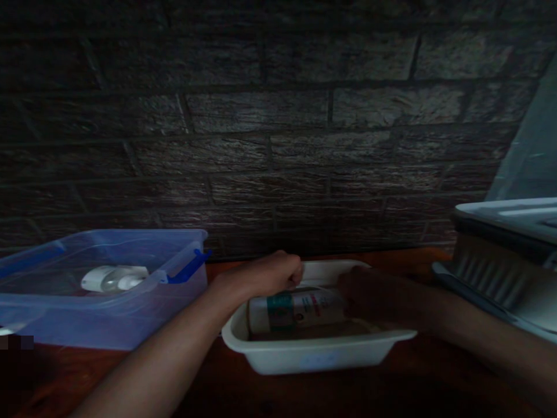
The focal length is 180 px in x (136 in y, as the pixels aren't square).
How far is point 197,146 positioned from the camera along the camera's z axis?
16.46 inches

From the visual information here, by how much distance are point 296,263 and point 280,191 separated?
26.5 centimetres

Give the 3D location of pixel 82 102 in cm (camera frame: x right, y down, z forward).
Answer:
(-39.1, -28.1, 37.2)

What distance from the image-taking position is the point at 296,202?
49.6 cm

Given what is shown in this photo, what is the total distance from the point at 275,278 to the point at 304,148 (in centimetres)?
37.5

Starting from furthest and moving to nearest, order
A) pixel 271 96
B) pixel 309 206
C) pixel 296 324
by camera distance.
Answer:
pixel 309 206 → pixel 271 96 → pixel 296 324

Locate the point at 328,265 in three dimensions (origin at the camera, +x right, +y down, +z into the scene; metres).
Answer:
(0.093, 0.138, 0.337)

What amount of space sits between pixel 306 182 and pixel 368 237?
1.024 ft

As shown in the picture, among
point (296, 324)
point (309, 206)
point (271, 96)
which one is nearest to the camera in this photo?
point (296, 324)

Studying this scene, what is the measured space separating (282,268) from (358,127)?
434 millimetres

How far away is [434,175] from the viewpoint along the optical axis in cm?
48.8

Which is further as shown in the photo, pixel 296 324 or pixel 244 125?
pixel 244 125

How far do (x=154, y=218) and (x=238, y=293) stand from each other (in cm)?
41.6

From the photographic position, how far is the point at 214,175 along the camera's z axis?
0.452 meters

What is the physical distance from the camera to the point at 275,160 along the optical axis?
1.463ft

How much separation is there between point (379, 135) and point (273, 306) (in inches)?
20.59

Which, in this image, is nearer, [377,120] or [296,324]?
[296,324]

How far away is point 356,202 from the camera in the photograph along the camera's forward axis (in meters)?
0.510

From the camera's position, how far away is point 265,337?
0.903 ft

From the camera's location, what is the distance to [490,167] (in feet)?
1.610

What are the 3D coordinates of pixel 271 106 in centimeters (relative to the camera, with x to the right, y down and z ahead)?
(-1.5, -28.7, 39.0)

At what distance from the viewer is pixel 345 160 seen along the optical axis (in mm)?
456
